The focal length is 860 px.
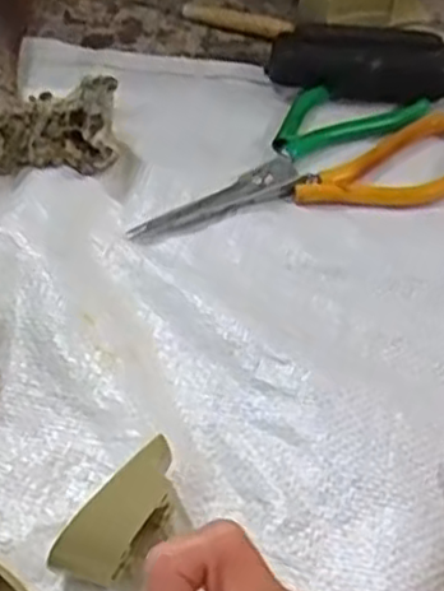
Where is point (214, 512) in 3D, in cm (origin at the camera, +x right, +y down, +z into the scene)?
(-0.3, 8.3, 32.4)

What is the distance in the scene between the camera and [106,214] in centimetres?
43.8

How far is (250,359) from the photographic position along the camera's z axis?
364mm

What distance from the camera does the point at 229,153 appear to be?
1.585ft

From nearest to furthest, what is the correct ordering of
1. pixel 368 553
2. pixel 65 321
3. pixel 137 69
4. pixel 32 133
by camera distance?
pixel 368 553
pixel 65 321
pixel 32 133
pixel 137 69

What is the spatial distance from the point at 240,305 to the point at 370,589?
0.472 feet

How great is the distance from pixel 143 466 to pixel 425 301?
17.2cm

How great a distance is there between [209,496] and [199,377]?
2.26 inches

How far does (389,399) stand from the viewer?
35.3 cm

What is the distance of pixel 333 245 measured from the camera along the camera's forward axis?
42.6 cm

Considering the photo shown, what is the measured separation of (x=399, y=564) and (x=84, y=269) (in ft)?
0.641

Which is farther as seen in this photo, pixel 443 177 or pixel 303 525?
pixel 443 177

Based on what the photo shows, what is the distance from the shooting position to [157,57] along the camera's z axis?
0.542 meters

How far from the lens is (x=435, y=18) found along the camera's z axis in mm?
587

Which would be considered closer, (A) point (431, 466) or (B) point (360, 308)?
(A) point (431, 466)

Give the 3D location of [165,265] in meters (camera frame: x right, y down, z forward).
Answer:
(-0.027, -0.014, 0.410)

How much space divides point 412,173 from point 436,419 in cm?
16.0

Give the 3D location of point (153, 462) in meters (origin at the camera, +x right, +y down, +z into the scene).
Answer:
(-0.024, 0.058, 0.293)

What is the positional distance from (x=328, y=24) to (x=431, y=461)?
11.68 inches

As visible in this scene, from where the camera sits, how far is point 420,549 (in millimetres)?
303

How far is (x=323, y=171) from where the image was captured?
18.02 inches

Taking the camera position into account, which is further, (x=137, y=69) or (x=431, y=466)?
(x=137, y=69)

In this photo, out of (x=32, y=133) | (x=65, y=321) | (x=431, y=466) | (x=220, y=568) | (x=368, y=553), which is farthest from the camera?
(x=32, y=133)
